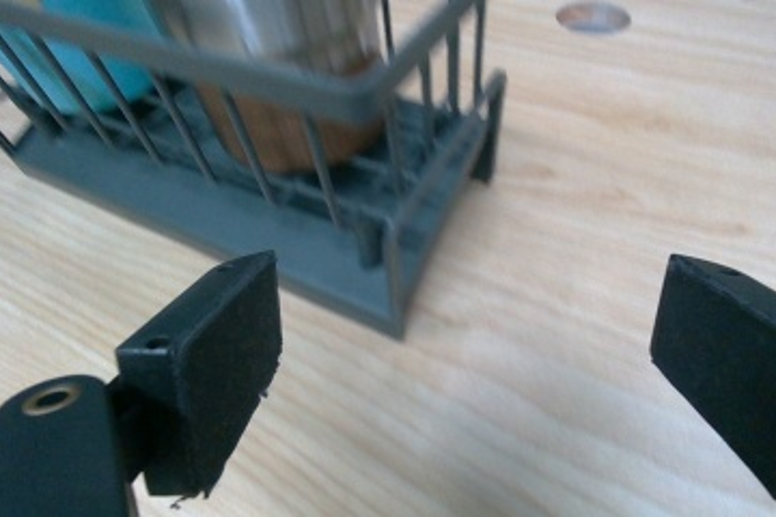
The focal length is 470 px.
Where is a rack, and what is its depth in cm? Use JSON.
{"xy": [305, 218], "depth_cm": 18.7}
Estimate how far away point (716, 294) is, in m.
0.074
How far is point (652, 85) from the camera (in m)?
0.268
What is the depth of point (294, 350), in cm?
17.6
